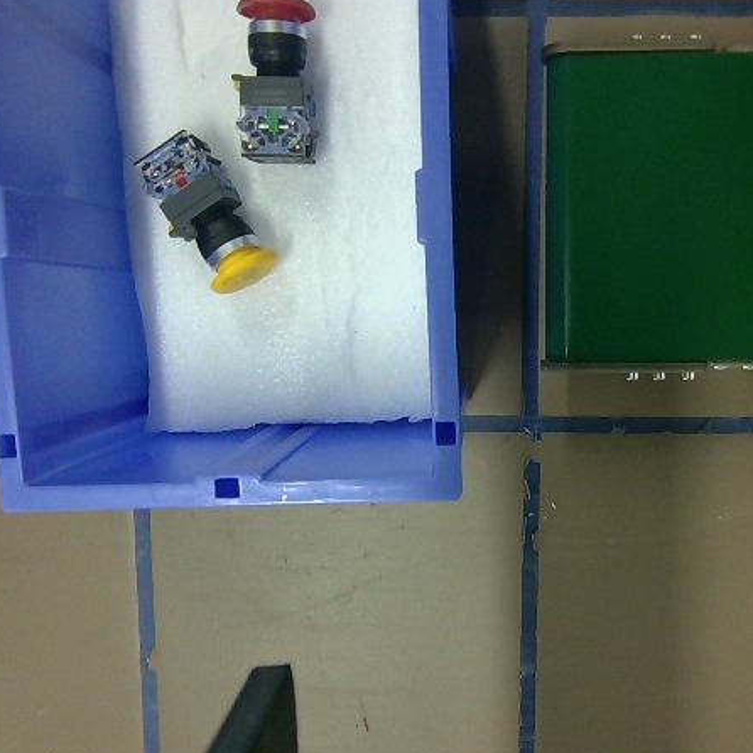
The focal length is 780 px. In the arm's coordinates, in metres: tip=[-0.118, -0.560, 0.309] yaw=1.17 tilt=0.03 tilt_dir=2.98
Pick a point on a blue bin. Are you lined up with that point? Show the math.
Blue bin: at (66, 353)
Spot straight below the gripper: (496, 453)
Offset right in the picture: about -0.206 m
Offset up in the picture: about 0.067 m
Picture right, in the arm's axes = (cos(yaw), sin(yaw)) = (cos(1.17), sin(1.17)) = (0.390, 0.921)
Picture up, in the arm's axes = (-sin(yaw), cos(yaw)) = (-0.921, 0.390)
Move = offset right * picture right + offset up * picture up = -0.206 * (0.390, 0.921) + 0.067 * (-0.921, 0.390) = (-0.142, -0.164) m
Goal = tip + move = (-0.118, -0.560) + (-0.142, -0.164) = (-0.260, -0.724) m
Length of the move = sqrt((-0.142)^2 + (-0.164)^2) = 0.217 m
Lined up (within 0.02 m)? 0.217 >= 0.02, so no
